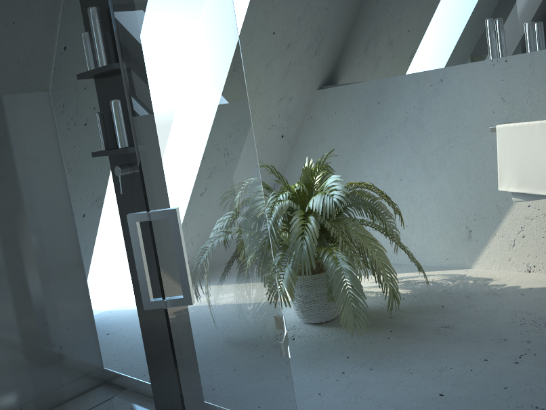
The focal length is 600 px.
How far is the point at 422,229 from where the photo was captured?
3.86 meters

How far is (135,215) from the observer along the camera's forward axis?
90 cm

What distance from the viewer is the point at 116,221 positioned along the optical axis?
8.21 feet

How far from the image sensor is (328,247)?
2935 mm

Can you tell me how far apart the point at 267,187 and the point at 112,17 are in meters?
2.27

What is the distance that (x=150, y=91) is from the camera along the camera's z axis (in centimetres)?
96

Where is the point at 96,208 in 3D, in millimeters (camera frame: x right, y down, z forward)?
(-761, 14, 2589)

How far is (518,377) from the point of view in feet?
7.49

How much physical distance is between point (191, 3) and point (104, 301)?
177cm

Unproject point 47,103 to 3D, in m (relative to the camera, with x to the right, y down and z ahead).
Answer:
(-1.00, -0.45, 2.65)

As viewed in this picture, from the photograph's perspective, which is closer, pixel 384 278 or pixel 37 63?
pixel 37 63

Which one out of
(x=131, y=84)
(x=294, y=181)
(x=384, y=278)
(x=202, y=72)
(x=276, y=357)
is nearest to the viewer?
(x=131, y=84)

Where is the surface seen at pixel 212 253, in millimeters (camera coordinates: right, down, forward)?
(-121, 96, 1201)

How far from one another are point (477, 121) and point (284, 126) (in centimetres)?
132

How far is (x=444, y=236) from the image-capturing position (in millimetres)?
3765

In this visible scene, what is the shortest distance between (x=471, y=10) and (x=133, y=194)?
2329mm

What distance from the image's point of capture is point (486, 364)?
7.97ft

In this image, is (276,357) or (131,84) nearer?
(131,84)

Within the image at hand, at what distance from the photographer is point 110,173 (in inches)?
96.8

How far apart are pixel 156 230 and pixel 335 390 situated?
1705 millimetres

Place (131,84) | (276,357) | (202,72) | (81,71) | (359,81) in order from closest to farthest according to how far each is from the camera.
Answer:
(131,84) → (202,72) → (276,357) → (81,71) → (359,81)

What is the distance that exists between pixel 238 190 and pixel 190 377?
628 millimetres

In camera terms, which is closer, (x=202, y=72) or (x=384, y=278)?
(x=202, y=72)
